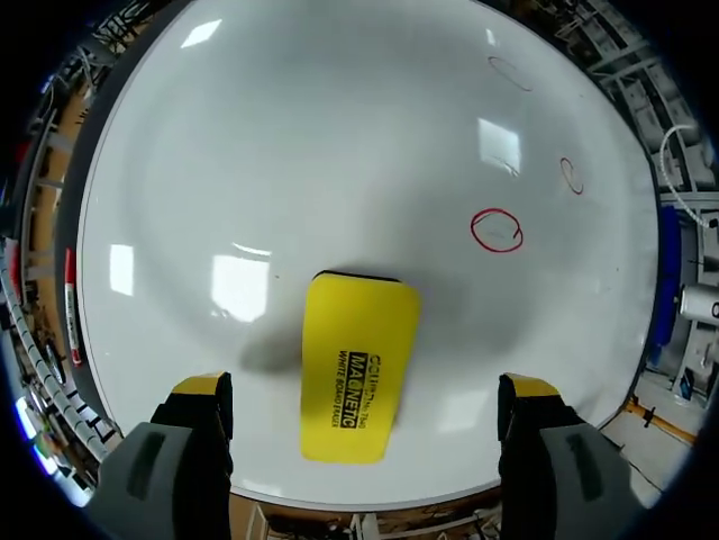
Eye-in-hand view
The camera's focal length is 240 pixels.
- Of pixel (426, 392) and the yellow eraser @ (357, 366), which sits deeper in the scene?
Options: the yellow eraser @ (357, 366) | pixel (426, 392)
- pixel (426, 392)
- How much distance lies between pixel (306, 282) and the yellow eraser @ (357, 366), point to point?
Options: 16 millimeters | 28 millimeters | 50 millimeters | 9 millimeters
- 50 millimeters
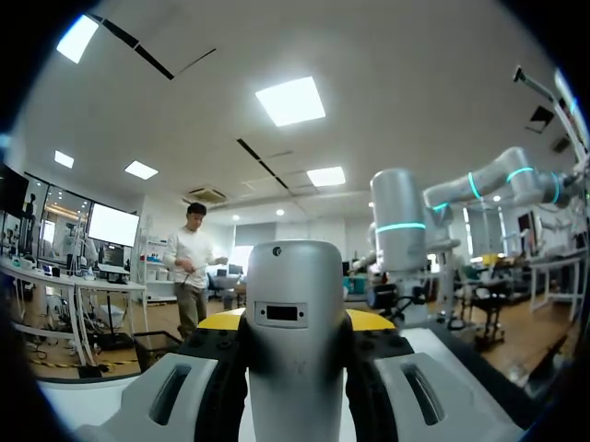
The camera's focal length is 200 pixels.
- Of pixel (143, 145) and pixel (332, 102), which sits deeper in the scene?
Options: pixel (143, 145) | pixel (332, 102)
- pixel (143, 145)
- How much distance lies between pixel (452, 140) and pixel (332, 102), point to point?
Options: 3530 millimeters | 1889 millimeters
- 1889 millimeters
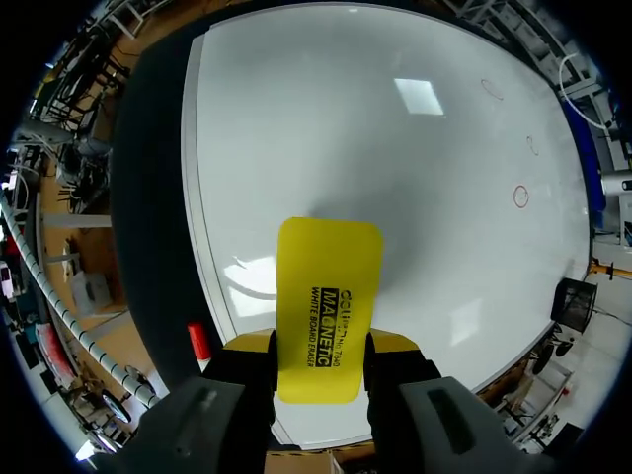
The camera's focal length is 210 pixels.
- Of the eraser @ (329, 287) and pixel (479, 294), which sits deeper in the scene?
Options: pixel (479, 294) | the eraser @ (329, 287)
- pixel (479, 294)
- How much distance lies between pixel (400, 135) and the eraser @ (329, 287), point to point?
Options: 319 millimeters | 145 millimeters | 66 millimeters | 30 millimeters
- 145 millimeters
